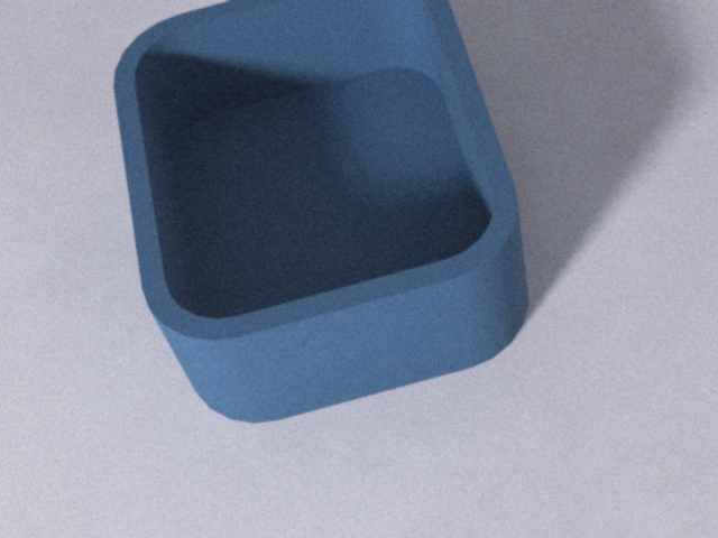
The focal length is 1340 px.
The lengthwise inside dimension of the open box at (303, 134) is 8.4 cm.
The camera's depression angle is 55 degrees.
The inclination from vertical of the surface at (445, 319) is 0 degrees.
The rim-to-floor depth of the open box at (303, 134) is 3.2 cm.
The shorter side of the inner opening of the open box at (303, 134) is 7.0 cm.
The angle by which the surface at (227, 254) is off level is 0 degrees.
